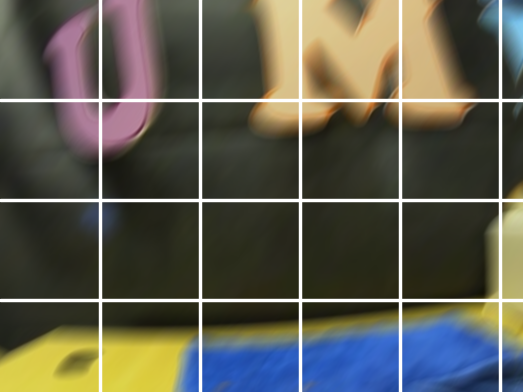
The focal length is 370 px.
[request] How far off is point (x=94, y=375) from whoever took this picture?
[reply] 362 mm
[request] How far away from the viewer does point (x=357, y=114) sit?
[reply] 528 mm
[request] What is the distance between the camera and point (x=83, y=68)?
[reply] 539 mm
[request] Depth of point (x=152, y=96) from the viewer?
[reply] 477 mm
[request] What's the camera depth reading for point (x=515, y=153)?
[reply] 509 mm
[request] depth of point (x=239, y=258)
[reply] 532 mm
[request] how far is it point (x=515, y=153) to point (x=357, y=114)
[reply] 291 mm
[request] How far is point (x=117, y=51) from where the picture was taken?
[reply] 519 mm
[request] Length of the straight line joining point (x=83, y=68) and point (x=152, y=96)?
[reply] 191 mm
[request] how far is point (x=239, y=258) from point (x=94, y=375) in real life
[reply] 282 mm
